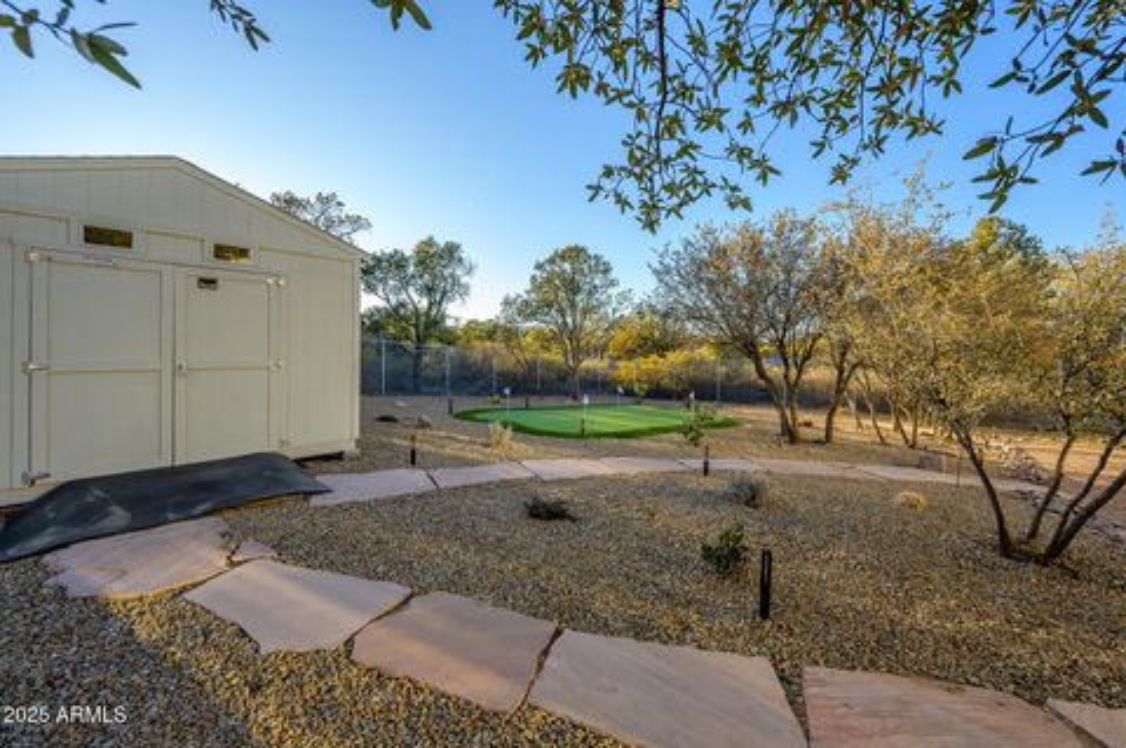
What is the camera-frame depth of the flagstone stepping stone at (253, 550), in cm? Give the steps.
Opposite edges: (229, 557), (276, 551)
Real size parallel to the image plane ≈ 29.8 cm
Size in pixels = √((276 − 229)² + (557 − 551)²) = 47 px
Focal length ≈ 490 px
Distance from the camera = focal length × real size / size in pixels = 490 × 29.8 / 47 = 310.7 cm
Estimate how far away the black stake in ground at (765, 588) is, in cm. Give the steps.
Opposite edges: (766, 547), (764, 620)
Real size parallel to the image plane ≈ 38.7 cm
Size in pixels = √((766 − 764)² + (620 − 547)²) = 73 px
Distance from the camera = focal length × real size / size in pixels = 490 × 38.7 / 73 = 259.8 cm
